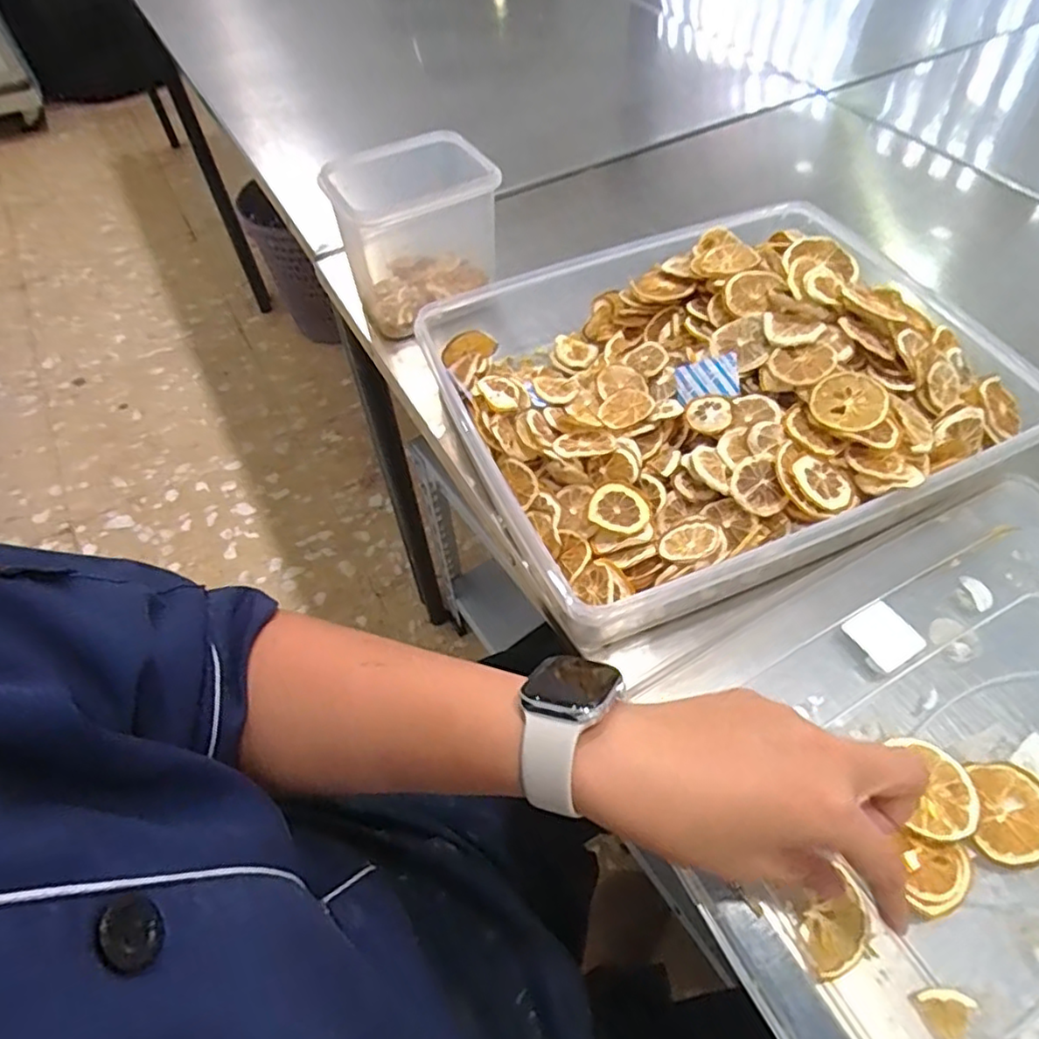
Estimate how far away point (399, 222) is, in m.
0.506
